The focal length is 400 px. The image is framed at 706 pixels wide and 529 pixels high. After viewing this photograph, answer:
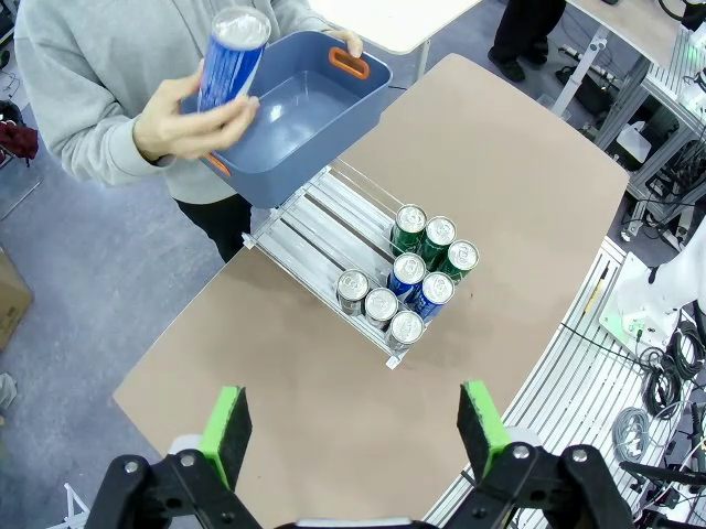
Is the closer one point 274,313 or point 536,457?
point 536,457

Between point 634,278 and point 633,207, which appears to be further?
point 633,207

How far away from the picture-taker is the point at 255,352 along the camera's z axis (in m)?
0.71

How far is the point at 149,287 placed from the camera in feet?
5.45

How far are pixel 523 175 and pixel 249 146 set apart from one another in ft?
2.00

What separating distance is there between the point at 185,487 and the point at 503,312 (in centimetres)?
73.6

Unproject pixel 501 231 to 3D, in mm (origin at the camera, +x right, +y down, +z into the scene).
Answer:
(308, -74, 793)

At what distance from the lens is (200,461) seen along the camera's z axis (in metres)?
0.09

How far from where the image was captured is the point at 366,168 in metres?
0.84

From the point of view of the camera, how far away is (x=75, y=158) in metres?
0.47

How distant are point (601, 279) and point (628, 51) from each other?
2.80m

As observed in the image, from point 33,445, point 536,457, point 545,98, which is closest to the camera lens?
point 536,457

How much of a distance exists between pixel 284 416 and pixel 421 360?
27.0cm

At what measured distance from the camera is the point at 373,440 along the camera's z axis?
25.92 inches

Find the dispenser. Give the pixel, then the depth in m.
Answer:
[317, 218], 0.789 m

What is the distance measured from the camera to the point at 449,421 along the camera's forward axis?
2.196ft

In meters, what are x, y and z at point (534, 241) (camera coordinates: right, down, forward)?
(0.384, -0.054, 0.788)

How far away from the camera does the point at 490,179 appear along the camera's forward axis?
0.83m
